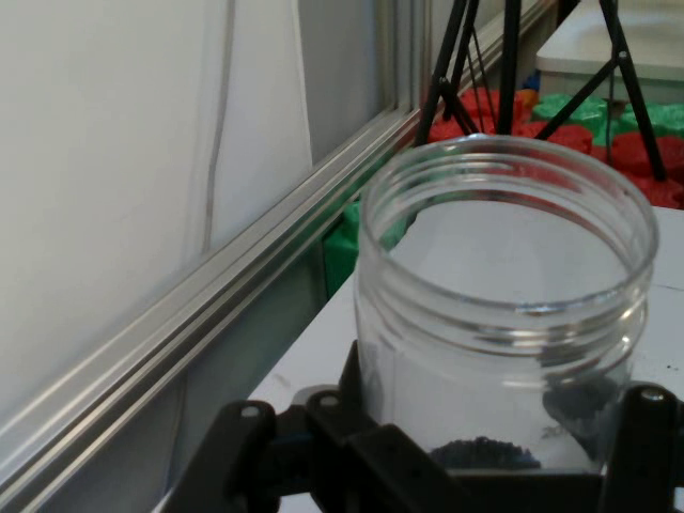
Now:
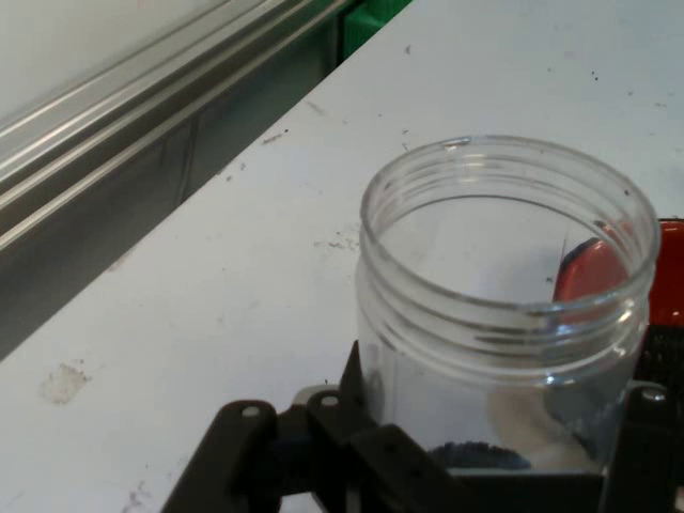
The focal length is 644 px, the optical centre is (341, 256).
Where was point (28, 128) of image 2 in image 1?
[18, 429]
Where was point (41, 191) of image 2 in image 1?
[28, 492]
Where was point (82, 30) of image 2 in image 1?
[73, 316]
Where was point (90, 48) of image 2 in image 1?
[81, 329]
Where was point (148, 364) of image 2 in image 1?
out of view
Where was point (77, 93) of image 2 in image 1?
[66, 382]
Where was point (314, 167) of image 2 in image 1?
hidden
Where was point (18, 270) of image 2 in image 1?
out of view
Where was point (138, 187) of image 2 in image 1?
[131, 438]
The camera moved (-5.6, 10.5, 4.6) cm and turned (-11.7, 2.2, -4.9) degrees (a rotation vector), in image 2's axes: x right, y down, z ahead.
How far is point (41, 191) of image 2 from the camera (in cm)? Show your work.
Match in image 1: (28, 492)
Lens distortion: small
Corrected for the turn = (28, 492) rotated by (11.7, -2.2, 4.9) degrees = (0, 327)
Shift in y = 327 − 191 = 136 px
Pixels from centre = 327 − 256 = 71 px
Depth = (focal length × move down − pixels from centre × move ahead) ÷ shift = (644 × 10.5 − 71 × 4.6) ÷ 136 = (6762 − 326.6) ÷ 136 = 6435.4 ÷ 136 = 47.3 cm
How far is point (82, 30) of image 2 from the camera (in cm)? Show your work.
Match in image 1: (73, 316)
Lens distortion: small
Corrected for the turn = (73, 316) rotated by (11.7, -2.2, 4.9) degrees = (43, 159)
Shift in y = 159 − 30 = 129 px
Pixels from centre = 159 − 256 = -97 px
Depth = (focal length × move down − pixels from centre × move ahead) ÷ shift = (644 × 10.5 − (-97) × 4.6) ÷ 129 = (6762 − (-446.2)) ÷ 129 = 7208.2 ÷ 129 = 55.9 cm
